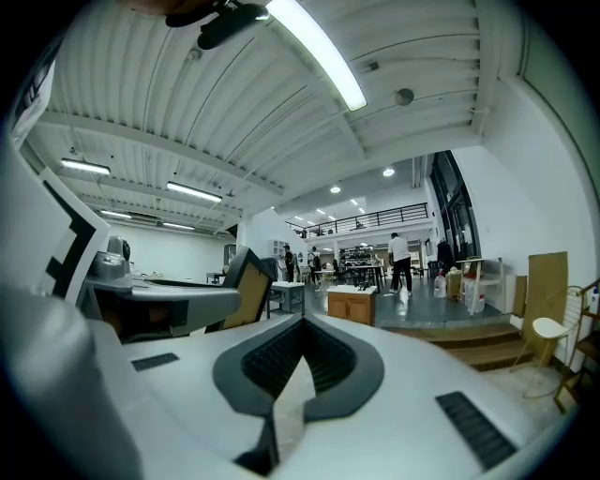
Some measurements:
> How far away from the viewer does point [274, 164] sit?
~233 cm.
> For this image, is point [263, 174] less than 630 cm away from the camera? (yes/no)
Yes.
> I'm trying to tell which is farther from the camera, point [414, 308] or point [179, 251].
Point [179, 251].
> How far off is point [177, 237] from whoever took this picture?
~418 cm.
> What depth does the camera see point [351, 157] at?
~211 cm.
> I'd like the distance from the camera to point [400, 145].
~164 cm.
